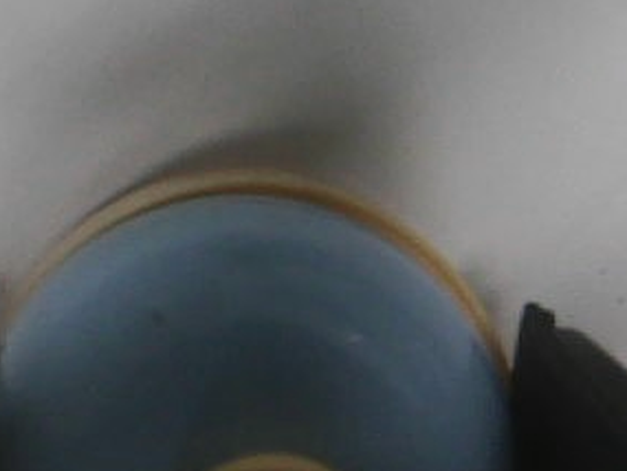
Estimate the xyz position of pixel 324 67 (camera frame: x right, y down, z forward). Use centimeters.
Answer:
(0.2, -2.3, 14.5)

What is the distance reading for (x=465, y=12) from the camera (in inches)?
5.82

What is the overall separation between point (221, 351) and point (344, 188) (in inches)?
1.95

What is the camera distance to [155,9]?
0.141 meters

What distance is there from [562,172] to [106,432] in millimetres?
78

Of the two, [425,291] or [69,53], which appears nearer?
[425,291]

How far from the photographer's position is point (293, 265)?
0.344 feet

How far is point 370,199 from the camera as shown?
5.73 inches

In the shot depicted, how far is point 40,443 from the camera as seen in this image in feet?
0.333

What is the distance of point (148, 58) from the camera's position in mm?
141

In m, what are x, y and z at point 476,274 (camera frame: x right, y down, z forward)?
(0.022, 0.005, 0.148)

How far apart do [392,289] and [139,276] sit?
0.98 inches

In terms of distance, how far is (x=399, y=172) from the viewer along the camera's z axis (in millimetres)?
146

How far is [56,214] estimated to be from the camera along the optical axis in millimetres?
139

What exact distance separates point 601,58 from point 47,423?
92mm

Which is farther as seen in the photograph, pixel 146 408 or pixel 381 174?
pixel 381 174

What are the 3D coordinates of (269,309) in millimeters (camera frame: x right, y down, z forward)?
(-4, 7, 102)

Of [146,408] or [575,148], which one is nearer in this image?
[146,408]

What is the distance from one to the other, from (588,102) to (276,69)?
0.143 feet

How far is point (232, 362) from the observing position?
10.0 centimetres
